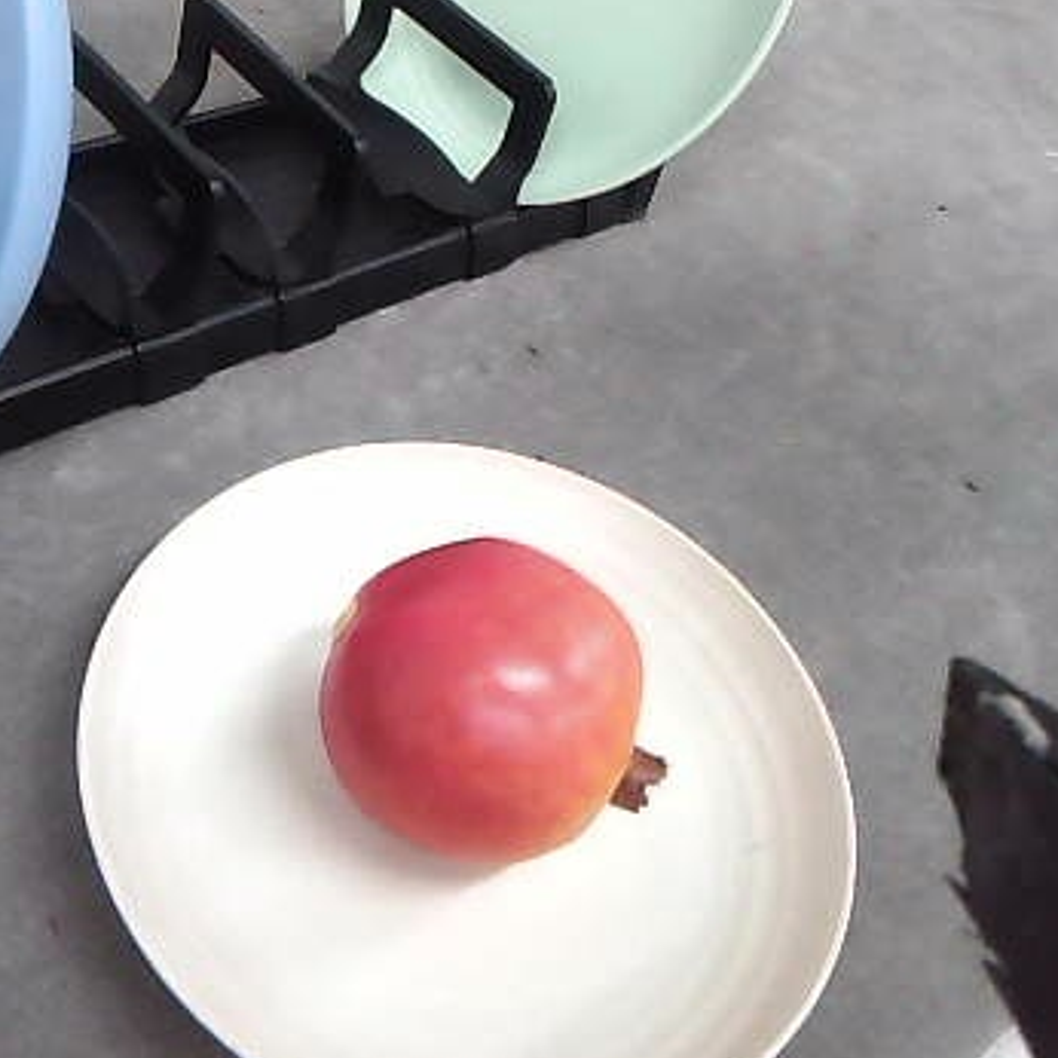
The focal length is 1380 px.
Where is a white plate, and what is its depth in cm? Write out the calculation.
Pixel: (637, 967)
Edges: (81, 775), (845, 775)
Size in the image = 845 - 81 = 764 px
Real size ≈ 20.4 cm
Depth = focal length * real size / size in the image = 1380 * 20.4 / 764 = 36.8 cm
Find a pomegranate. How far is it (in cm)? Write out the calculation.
Pixel: (481, 680)
Edges: (329, 746), (641, 657)
Size in the image = sqrt((641 - 329)^2 + (746 - 657)^2) = 324 px
Real size ≈ 7.8 cm
Depth = focal length * real size / size in the image = 1380 * 7.8 / 324 = 33.2 cm
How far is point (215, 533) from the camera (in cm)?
39.7
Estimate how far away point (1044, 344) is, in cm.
59.6
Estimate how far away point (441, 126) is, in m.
0.571
